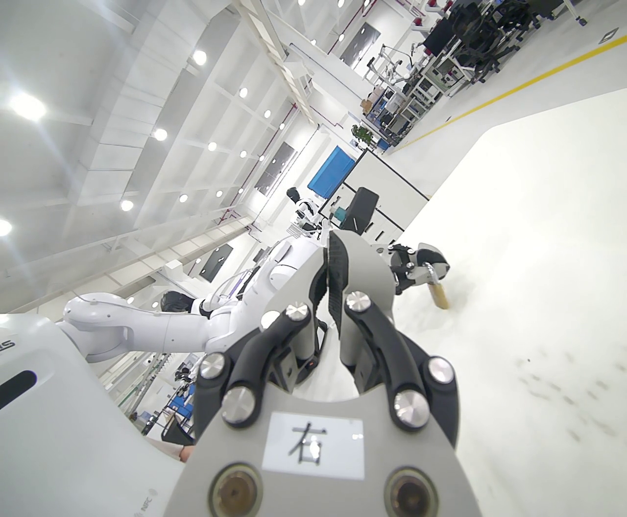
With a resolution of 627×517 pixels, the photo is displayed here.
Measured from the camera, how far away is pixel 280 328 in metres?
0.079

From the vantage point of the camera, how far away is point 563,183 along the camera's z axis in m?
0.255

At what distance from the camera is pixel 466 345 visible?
250mm

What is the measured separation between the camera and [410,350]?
0.077 m

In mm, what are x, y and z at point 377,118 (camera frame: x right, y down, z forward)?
(1130, -2394, 4509)

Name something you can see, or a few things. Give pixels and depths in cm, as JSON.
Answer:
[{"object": "lock", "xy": [439, 293], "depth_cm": 31.1}]

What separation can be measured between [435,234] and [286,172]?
4958mm

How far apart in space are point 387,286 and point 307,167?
522.4 cm

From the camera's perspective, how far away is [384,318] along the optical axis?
8.1 centimetres

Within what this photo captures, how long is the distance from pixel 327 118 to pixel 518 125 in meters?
5.240

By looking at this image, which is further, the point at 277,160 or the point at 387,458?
the point at 277,160

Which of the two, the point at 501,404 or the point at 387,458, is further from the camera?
the point at 501,404

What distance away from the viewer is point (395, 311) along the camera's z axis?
417 millimetres

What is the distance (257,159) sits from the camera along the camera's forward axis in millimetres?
5211

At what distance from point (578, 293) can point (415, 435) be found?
0.758 ft

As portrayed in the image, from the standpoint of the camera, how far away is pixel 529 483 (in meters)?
0.136

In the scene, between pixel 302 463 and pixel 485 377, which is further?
pixel 485 377

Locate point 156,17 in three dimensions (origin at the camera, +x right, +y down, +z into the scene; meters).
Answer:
(-1.537, -2.121, 2.026)
